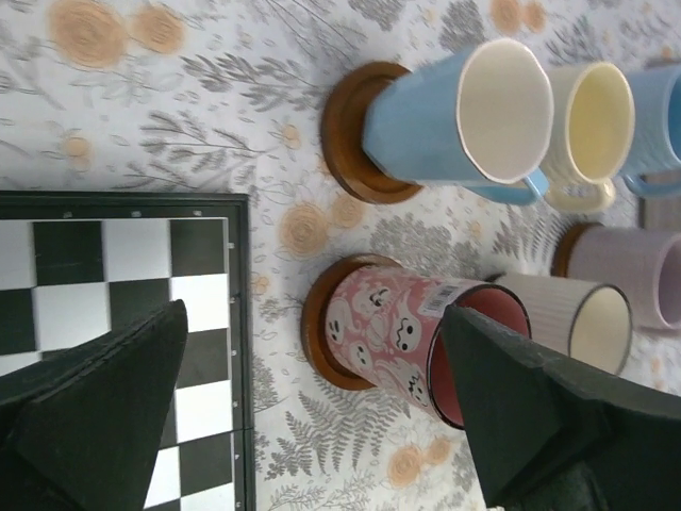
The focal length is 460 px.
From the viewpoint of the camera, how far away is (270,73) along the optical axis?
12.47 inches

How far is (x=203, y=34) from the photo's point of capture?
0.291 metres

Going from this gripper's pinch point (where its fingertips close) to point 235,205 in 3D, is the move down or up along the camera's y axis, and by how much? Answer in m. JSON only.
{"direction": "up", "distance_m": 0.052}

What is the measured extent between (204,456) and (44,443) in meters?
0.251

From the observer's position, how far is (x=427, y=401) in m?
0.252

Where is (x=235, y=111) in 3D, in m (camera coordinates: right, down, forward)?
(-0.071, -0.097, 0.306)

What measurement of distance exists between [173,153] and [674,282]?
494 millimetres

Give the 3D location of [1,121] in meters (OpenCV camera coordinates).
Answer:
(-0.184, -0.073, 0.239)

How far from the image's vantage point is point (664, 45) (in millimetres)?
575

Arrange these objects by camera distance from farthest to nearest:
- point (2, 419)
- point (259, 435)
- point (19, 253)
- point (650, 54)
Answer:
point (650, 54) > point (259, 435) > point (19, 253) > point (2, 419)

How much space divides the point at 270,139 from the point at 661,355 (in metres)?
0.629

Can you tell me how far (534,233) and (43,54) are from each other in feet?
1.452

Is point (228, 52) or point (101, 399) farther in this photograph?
point (228, 52)

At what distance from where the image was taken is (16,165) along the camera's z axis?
0.244 metres

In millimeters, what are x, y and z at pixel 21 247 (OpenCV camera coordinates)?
(-168, -4, 232)

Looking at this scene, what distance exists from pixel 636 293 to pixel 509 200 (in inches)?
7.91

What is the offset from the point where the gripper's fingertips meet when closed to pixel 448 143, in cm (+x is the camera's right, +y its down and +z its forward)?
(6.8, -8.3, 11.1)

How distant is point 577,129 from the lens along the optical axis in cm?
41.2

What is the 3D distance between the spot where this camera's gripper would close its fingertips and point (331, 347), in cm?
19.6

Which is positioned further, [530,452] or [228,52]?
[228,52]

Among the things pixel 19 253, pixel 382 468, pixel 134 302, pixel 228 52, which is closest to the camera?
pixel 19 253

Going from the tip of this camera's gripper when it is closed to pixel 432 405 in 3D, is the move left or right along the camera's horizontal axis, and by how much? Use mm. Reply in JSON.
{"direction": "right", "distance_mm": 58}

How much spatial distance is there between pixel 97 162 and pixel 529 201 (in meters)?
0.278

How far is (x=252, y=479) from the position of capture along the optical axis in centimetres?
31.4

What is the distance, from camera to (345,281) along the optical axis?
13.42 inches

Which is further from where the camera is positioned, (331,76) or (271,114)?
(331,76)

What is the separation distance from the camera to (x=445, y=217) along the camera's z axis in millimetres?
413
